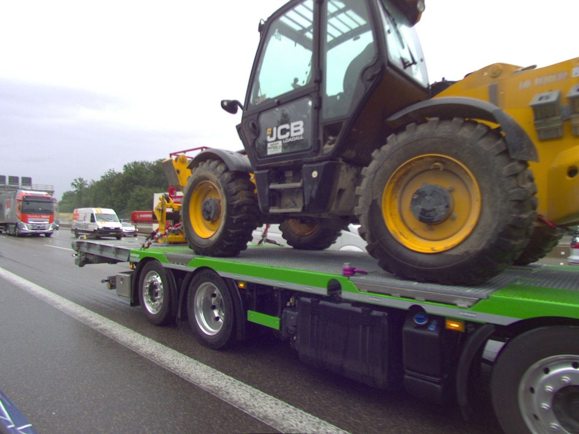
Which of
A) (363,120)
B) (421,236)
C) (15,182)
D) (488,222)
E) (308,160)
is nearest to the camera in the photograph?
(488,222)

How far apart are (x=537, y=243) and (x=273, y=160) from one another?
7.39ft

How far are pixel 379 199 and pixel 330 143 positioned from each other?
0.70 meters

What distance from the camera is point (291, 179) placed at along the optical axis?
134 inches

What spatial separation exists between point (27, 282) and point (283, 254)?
23.7ft

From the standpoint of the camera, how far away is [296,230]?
20.0ft

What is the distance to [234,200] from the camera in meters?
4.29

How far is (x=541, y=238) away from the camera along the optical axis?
2483mm

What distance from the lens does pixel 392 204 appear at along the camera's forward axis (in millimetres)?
2914

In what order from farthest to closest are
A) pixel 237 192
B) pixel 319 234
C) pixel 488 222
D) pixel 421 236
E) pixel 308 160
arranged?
pixel 319 234 → pixel 237 192 → pixel 308 160 → pixel 421 236 → pixel 488 222

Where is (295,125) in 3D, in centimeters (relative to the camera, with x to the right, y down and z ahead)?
(6, -84, 342)

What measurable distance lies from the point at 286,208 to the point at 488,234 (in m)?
1.76

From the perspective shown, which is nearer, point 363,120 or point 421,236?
point 421,236

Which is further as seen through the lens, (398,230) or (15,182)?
(15,182)

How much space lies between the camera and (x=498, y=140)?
2628mm

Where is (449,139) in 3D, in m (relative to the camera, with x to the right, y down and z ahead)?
(1.10, -0.52, 2.50)

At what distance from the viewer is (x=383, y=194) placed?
2997mm

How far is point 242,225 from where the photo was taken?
4422 millimetres

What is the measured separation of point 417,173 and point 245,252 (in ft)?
8.74

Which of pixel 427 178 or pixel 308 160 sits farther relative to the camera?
pixel 308 160

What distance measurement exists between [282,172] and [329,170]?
52 centimetres

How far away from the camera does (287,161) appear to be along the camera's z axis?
3466 mm

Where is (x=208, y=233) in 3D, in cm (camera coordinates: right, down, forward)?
(-98, 20, 438)
